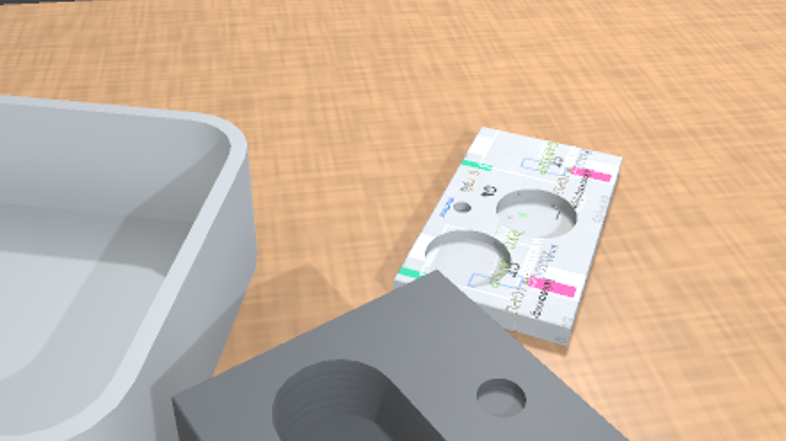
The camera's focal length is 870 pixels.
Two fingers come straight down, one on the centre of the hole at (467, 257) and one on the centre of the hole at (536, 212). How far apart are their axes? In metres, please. around 0.05m
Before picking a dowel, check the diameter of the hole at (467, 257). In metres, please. around 0.04m
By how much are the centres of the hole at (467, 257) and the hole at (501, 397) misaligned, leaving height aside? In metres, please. around 0.12m
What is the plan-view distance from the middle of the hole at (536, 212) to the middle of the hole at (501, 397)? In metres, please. around 0.16m
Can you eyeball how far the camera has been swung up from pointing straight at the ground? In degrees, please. around 52 degrees
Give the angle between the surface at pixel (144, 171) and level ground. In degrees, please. around 90 degrees
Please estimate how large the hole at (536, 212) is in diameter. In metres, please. around 0.04m
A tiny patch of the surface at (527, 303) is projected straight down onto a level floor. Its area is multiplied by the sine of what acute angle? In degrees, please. around 90 degrees
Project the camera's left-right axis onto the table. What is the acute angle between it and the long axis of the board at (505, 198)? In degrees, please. around 69 degrees
